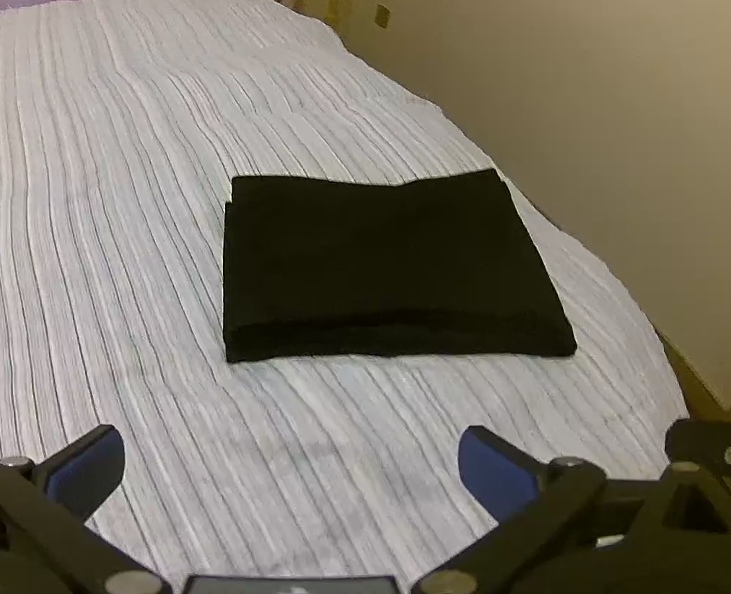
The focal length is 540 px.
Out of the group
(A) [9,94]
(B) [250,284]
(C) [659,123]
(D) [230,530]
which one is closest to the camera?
(D) [230,530]

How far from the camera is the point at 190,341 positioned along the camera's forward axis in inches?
17.13

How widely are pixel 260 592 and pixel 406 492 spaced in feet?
1.106

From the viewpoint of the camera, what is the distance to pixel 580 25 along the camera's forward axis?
113.8cm

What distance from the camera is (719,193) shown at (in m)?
1.048

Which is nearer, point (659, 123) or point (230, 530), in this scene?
point (230, 530)

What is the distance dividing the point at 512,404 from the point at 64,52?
880 mm

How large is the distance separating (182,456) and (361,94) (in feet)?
1.949

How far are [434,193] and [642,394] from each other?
31.5cm

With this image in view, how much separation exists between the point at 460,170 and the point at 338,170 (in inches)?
6.54

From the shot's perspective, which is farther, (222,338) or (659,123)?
(659,123)

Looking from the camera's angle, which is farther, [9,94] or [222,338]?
[9,94]

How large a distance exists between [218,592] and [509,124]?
1572 millimetres

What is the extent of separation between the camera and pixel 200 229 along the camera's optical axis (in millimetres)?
523

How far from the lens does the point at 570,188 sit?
139.7 cm

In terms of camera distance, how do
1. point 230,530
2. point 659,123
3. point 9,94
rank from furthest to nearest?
point 659,123, point 9,94, point 230,530

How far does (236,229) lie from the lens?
1.661 feet

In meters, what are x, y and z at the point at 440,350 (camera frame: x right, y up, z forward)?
(0.067, -0.047, 0.471)

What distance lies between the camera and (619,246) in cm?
134.1

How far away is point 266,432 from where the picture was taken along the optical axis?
1.276 ft

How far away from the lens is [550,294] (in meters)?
0.547

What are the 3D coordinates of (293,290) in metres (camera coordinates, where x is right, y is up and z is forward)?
(-0.063, 0.006, 0.470)

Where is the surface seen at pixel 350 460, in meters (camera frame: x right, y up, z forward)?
(-0.010, -0.120, 0.385)
